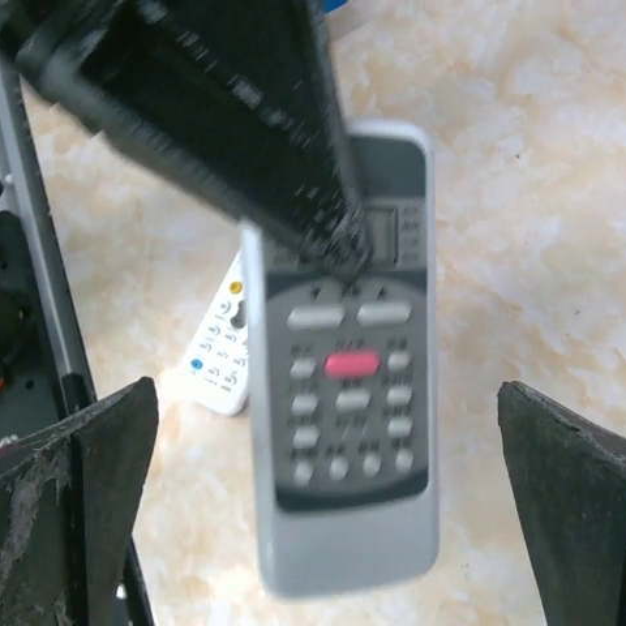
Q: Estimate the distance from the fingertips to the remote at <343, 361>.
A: 1.0 cm
